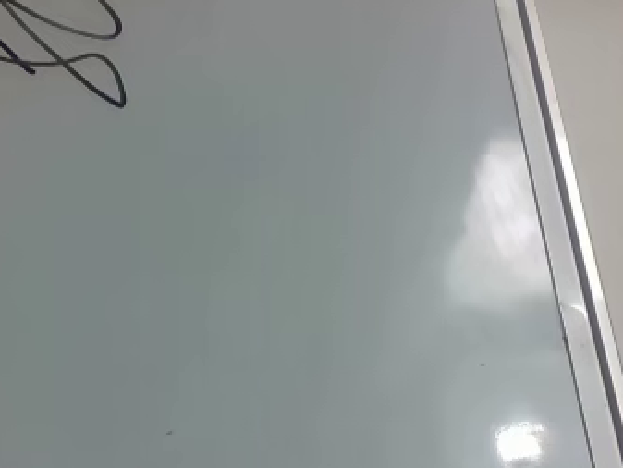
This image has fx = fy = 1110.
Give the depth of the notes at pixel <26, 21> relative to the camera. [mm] Around 494mm.
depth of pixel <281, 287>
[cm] The depth is 43.1cm.
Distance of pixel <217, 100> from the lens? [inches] About 19.0in.
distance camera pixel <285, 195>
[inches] The camera is 18.0in from pixel <285, 195>.
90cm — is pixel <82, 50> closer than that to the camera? Yes
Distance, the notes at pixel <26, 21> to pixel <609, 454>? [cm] ~30.3cm
